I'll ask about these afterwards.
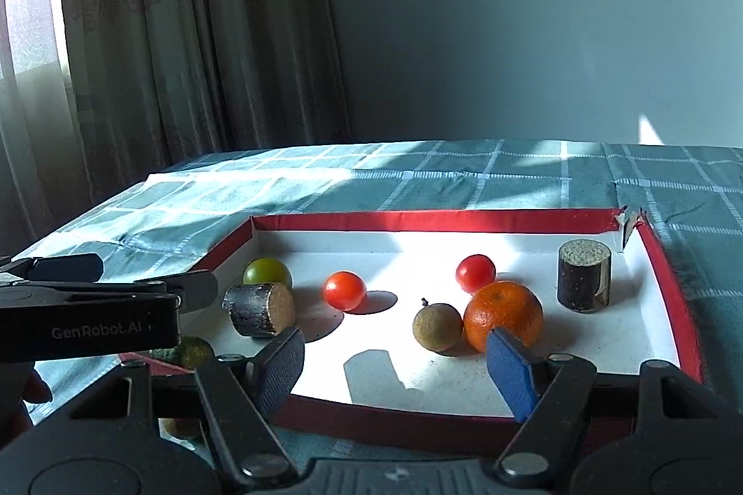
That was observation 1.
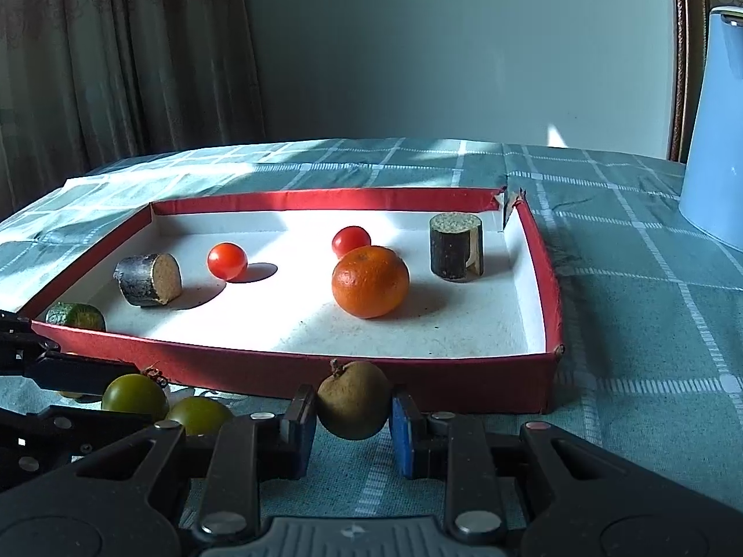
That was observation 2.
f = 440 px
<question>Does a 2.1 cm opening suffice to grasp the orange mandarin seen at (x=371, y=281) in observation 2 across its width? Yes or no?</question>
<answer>no</answer>
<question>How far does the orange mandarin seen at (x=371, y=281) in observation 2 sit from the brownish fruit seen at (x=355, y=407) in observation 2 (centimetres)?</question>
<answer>11.2 cm</answer>
